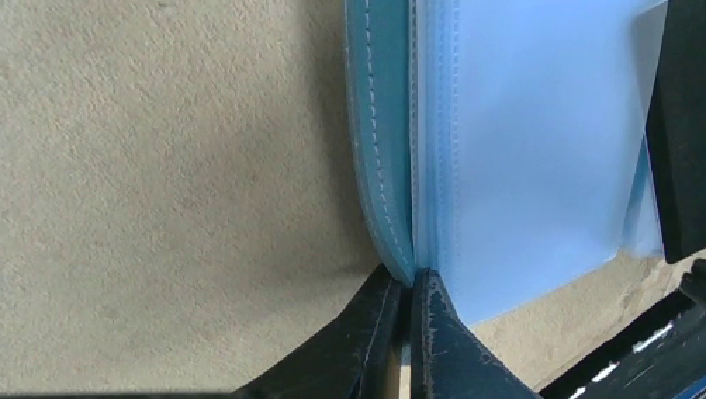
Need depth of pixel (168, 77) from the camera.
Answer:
I'd say 0.111 m.
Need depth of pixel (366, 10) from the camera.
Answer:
I'd say 0.102 m.
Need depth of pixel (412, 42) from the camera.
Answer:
I'd say 0.107 m.
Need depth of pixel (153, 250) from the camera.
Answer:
I'd say 0.131 m.
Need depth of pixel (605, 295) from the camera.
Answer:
I'd say 0.198 m.
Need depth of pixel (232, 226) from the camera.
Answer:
I'd say 0.133 m.
